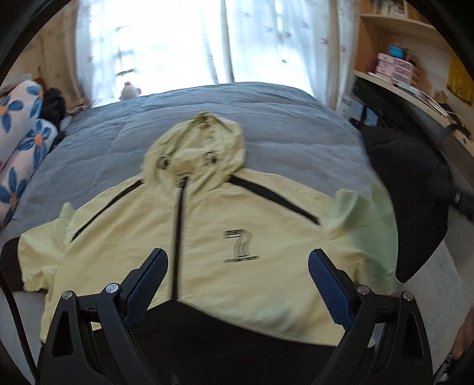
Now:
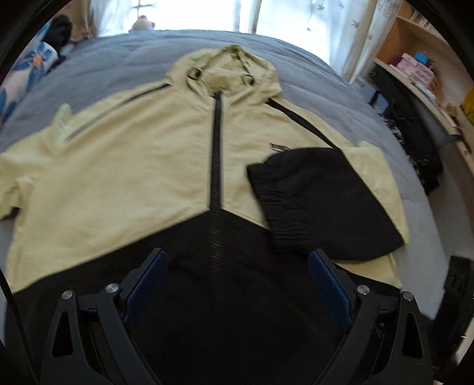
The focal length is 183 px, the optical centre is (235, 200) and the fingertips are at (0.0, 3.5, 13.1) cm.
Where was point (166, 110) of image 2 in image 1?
[138, 212]
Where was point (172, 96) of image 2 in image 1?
[143, 195]
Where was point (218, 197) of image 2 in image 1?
[176, 291]
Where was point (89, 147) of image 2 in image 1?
[87, 248]
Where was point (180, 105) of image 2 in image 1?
[149, 204]
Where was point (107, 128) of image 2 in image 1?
[98, 232]
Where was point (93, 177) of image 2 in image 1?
[94, 272]
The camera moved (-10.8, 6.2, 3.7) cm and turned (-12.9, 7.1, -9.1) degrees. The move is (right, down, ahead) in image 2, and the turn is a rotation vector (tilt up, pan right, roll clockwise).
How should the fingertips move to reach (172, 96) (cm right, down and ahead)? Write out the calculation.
Match in image 1: (143, 195)
Lens distortion: large, but it mostly cancels out here
With the camera's turn undone = (143, 195) rotated by (12.9, -7.1, 9.1) degrees = (113, 132)
Disparity in x = 113 - 172 = -59 px
Pixels from centre = 113 - 235 = -122 px
Depth = (focal length * move right - pixels from centre * move ahead) / disparity = (183 * (-10.8) - (-122) * 3.7) / (-59) = (-1976.4 - (-451.4)) / (-59) = -1525 / (-59) = 25.8 cm
Right of the camera: about -10.7 cm
Down from the camera: about -17.4 cm
Offset = (right, down, depth) - fingertips = (-10.7, -17.4, 25.8) - (0.0, 3.5, 13.1) = (-10.7, -20.9, 12.7) cm
Between the fingers? no
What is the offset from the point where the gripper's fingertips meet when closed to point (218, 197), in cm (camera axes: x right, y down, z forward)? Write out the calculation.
Match in image 1: (176, 291)
Lens distortion: too large to triangulate
Depth: about 19.5 cm
Right of the camera = (x - centre x) * depth / focal length = (218 - 235) * 19.5 / 183 = -1.8 cm
Down from the camera = (y - centre y) * depth / focal length = (197 - 200) * 19.5 / 183 = -0.3 cm
Offset = (right, down, depth) - fingertips = (-1.8, -0.3, 19.5) - (0.0, 3.5, 13.1) = (-1.8, -3.8, 6.4) cm
Between the fingers? no
